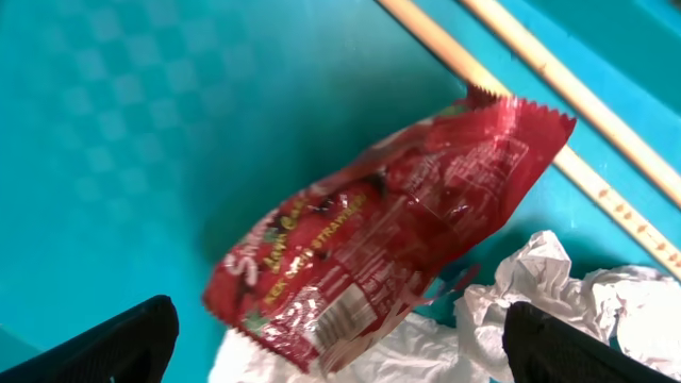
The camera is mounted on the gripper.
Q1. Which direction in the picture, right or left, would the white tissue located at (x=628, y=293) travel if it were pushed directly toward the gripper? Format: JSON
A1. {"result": "left"}

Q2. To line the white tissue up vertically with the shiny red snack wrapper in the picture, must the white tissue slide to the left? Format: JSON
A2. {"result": "yes"}

